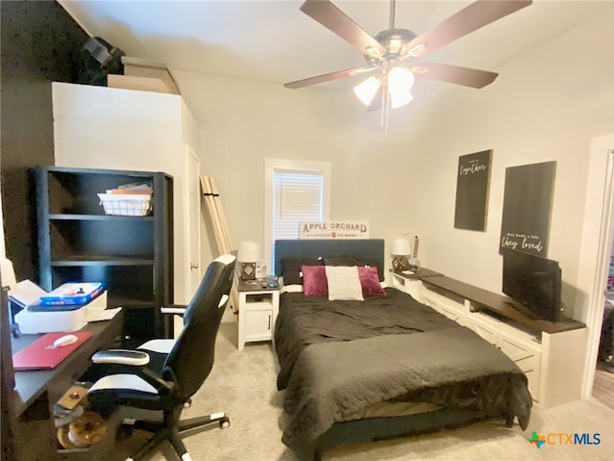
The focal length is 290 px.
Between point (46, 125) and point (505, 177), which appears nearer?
point (46, 125)

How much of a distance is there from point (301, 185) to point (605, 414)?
11.1ft

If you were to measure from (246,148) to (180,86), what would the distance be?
96 centimetres

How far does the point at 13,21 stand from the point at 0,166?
889 mm

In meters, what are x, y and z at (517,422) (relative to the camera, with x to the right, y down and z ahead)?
(1.47, 1.34, 2.01)

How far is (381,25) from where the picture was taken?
7.36ft

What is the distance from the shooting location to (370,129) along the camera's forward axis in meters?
3.84

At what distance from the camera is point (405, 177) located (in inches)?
158

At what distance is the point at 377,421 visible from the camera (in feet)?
5.65

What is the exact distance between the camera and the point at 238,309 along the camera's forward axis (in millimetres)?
3078

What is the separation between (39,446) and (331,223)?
3044 millimetres

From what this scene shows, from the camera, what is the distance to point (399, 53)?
1623 millimetres

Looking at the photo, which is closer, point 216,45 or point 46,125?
point 46,125

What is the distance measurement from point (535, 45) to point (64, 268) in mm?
4210

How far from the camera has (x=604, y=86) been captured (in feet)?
6.71

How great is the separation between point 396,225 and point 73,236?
3.55 m

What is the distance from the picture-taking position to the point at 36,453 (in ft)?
3.60

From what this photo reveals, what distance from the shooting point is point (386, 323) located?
7.80ft

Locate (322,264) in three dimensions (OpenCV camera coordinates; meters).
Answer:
(0.18, 0.40, 3.44)

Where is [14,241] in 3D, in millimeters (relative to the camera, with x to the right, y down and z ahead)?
(-1797, 65, 1772)

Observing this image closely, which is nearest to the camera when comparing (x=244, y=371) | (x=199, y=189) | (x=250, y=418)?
(x=250, y=418)

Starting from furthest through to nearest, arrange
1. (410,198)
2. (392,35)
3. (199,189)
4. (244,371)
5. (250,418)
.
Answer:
(410,198) → (199,189) → (244,371) → (250,418) → (392,35)

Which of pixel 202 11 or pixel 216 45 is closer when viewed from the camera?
pixel 202 11
